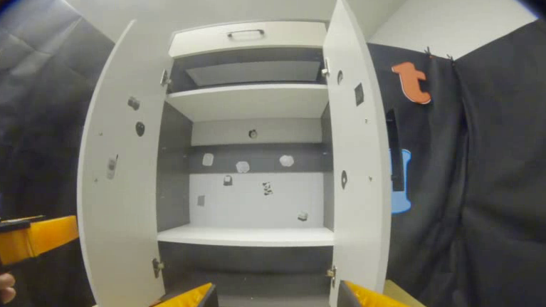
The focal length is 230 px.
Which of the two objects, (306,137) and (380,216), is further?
(306,137)

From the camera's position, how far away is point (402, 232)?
0.802 metres

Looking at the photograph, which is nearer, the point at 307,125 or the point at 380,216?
the point at 380,216

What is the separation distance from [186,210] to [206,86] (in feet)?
1.771

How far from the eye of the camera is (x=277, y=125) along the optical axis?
852mm

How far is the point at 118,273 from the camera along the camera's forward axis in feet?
0.992

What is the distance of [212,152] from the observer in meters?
0.838

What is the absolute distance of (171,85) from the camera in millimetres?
613

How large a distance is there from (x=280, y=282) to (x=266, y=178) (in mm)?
419

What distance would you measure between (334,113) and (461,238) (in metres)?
0.932

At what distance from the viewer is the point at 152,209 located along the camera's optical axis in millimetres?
492

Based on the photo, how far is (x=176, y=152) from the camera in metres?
0.710

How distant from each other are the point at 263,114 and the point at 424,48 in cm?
106.3

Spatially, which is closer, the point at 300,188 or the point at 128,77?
the point at 128,77

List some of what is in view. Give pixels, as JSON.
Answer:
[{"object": "cabinet", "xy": [245, 236]}]

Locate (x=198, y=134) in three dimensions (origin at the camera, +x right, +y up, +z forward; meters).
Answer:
(-0.285, 0.092, 0.851)

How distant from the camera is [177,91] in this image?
0.662 m

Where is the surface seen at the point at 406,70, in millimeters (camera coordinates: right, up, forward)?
(628, 489, 898)
